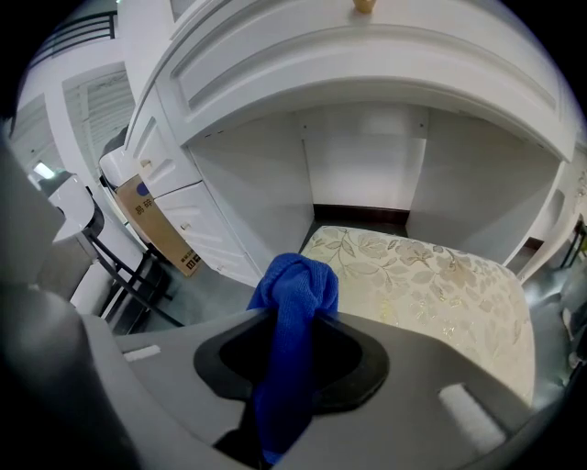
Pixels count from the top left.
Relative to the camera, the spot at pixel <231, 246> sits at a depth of 35 cm.
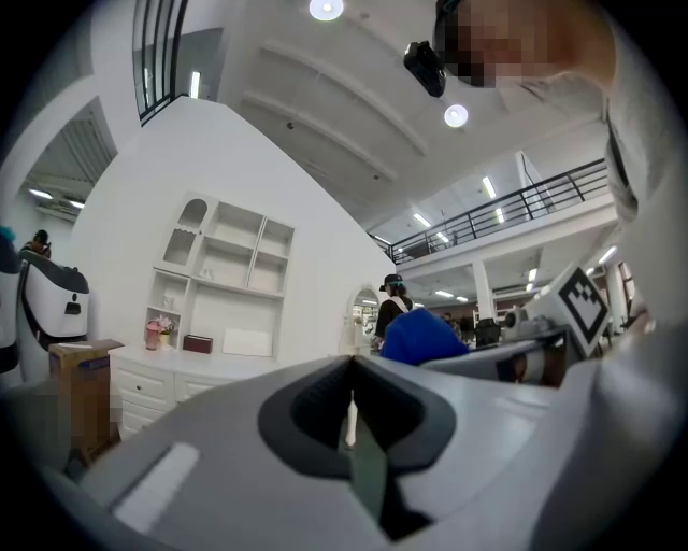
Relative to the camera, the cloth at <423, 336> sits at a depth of 12 cm.
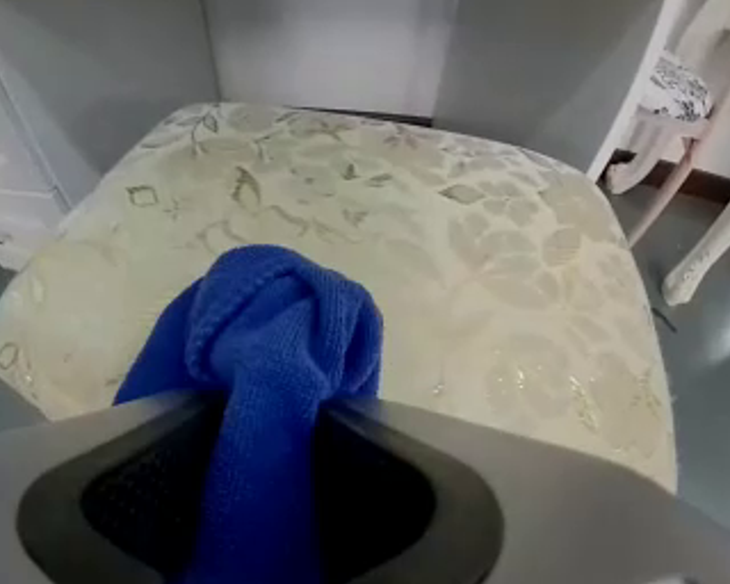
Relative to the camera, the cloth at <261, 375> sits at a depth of 10 cm.
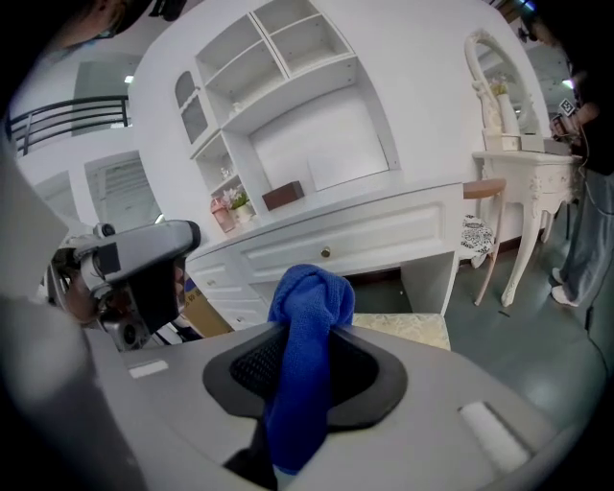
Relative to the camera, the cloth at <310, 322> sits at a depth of 9 cm.
